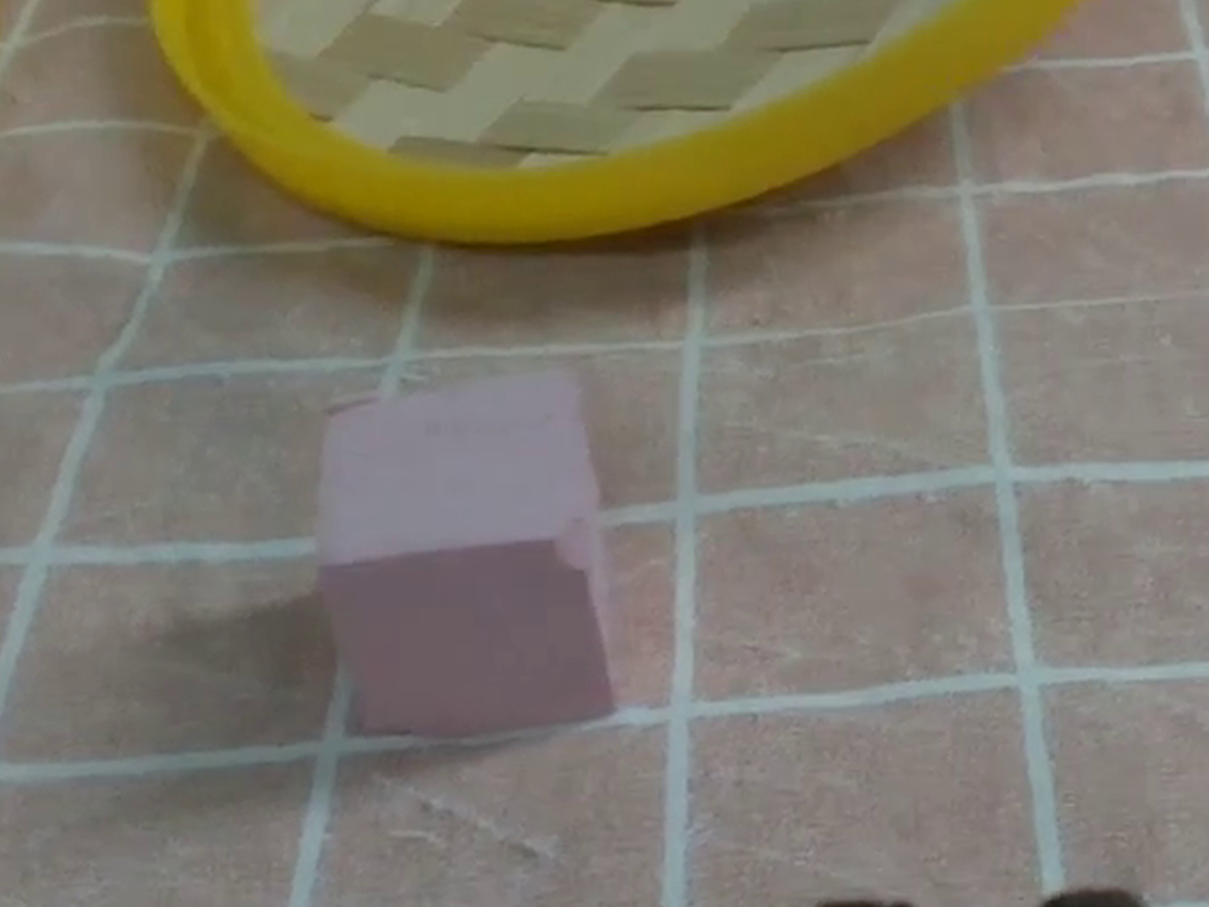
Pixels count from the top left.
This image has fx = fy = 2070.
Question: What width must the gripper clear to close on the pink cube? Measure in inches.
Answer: 1.4

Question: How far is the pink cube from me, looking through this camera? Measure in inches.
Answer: 10.7

